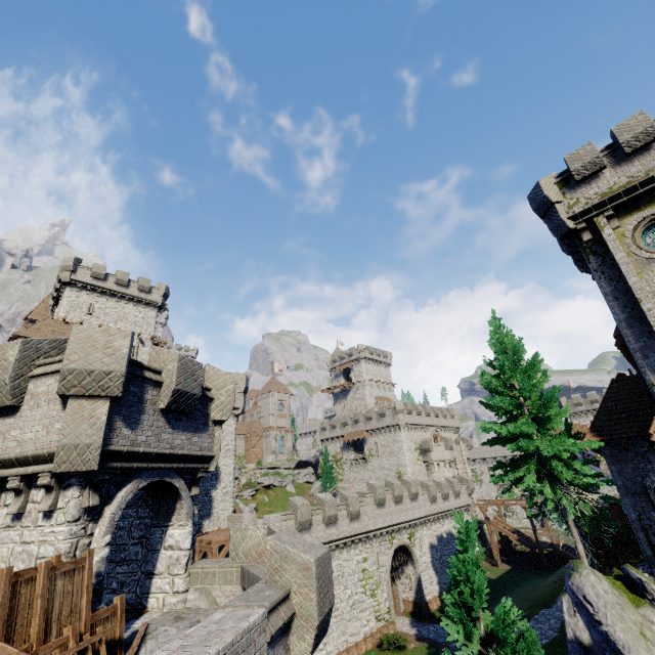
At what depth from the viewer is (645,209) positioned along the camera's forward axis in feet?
53.4

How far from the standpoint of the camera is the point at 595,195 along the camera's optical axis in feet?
57.5

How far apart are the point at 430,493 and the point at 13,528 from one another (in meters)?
39.5

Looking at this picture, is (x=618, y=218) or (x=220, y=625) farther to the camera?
(x=618, y=218)

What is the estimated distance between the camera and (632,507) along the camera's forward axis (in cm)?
1630

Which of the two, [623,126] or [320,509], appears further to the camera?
[320,509]

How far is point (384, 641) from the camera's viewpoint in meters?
26.6

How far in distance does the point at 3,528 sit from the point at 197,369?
597cm

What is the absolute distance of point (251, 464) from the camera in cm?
7112

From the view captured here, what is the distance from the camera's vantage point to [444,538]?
39.0 m

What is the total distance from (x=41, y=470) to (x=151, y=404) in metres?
2.85

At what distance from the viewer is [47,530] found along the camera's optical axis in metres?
7.66

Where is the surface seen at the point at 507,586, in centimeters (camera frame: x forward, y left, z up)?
(3791, -2079, -3003)

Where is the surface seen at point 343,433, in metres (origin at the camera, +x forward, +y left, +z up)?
(62.19, -3.01, -20.11)

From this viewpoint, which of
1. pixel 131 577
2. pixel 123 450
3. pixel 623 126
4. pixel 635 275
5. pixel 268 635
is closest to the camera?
pixel 268 635

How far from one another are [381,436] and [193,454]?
49.2 metres

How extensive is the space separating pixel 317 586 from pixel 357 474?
2151 inches

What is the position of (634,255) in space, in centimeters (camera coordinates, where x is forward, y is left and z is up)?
(1619, -1515, 357)

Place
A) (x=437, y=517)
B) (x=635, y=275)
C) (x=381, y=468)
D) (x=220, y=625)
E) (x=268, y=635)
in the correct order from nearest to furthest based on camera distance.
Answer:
(x=220, y=625) → (x=268, y=635) → (x=635, y=275) → (x=437, y=517) → (x=381, y=468)

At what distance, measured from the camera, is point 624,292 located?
16.3 meters

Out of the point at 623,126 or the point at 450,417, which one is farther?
the point at 450,417

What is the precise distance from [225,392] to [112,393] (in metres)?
5.10

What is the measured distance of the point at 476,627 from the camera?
26.6ft
